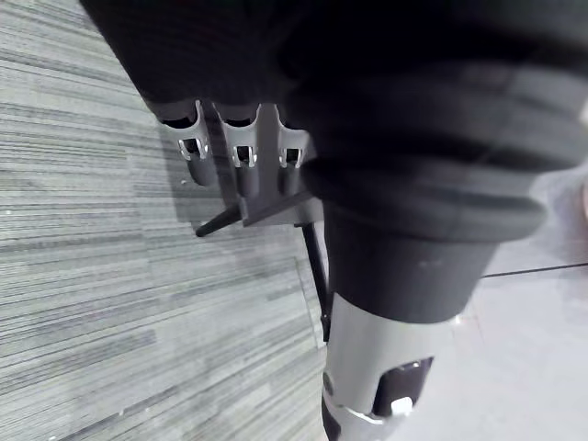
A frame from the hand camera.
1. Which is closest to the camera between the spot at pixel (244,396) and the spot at pixel (108,159)? Use a full sentence.
Between the spot at pixel (244,396) and the spot at pixel (108,159), the lens is nearest to the spot at pixel (108,159).
2. Between the spot at pixel (518,385) and the spot at pixel (139,27), what's closest to the camera? Use a full sentence.
Of the spot at pixel (518,385) and the spot at pixel (139,27), the shallower in depth is the spot at pixel (139,27).
3. Find the depth of the spot at pixel (200,262). Use inches. Use a full sentence.
The spot at pixel (200,262) has a depth from the camera of 29.7 inches.
4. Does the spot at pixel (454,215) lie farther from the camera than the spot at pixel (39,20)?
no
5. What is the Euclidean distance between the spot at pixel (518,385) and the spot at pixel (108,159)? Use inches. Use a full sentence.
The distance separating the spot at pixel (518,385) and the spot at pixel (108,159) is roughly 44.2 inches.
6. Tell me the distance between the spot at pixel (200,262) and the spot at pixel (244,396). Use inches. Use a full sentence.
The distance from the spot at pixel (200,262) to the spot at pixel (244,396) is 15.0 inches.
